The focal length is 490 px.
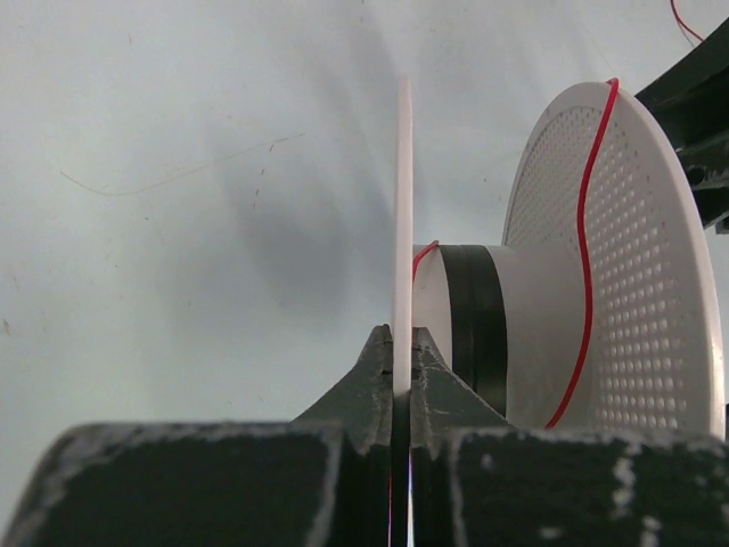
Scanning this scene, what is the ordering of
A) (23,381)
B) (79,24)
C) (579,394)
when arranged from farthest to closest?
(79,24) > (23,381) > (579,394)

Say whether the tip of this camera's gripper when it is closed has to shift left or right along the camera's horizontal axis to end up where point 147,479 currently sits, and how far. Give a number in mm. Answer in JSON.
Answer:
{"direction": "left", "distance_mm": 27}

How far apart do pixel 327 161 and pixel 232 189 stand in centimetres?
7.0

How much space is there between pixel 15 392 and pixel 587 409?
1.110 feet

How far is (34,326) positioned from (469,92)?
34.9 centimetres

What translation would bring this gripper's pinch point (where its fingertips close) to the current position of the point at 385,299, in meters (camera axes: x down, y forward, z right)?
(-0.001, 0.207, 0.004)

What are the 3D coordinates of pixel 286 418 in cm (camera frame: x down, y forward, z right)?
(9.8, 33.6, -5.2)

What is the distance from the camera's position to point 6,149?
0.346 meters

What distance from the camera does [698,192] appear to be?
8.71 inches

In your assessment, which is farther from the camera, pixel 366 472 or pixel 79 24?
pixel 79 24

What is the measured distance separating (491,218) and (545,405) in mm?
242

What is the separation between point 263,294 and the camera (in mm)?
348

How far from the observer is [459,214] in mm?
370

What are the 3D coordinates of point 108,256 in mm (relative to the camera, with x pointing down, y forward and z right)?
(-11, 342, -169)

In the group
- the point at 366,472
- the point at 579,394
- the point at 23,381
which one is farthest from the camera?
the point at 23,381

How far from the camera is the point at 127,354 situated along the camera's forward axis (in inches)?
13.13

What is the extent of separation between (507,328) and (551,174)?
6.6cm

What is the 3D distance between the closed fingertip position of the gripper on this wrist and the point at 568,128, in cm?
9.3

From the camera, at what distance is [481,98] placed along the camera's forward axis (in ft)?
1.269

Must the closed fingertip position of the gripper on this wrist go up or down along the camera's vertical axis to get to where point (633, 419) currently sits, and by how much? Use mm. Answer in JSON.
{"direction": "down", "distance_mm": 18}

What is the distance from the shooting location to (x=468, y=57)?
0.391m

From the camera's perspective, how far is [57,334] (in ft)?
1.088

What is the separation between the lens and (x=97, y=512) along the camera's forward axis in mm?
32

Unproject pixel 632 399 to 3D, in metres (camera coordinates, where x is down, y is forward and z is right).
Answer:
(0.032, 0.118, 0.068)

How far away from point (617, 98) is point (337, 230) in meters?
0.245

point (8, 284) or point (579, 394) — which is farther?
point (8, 284)
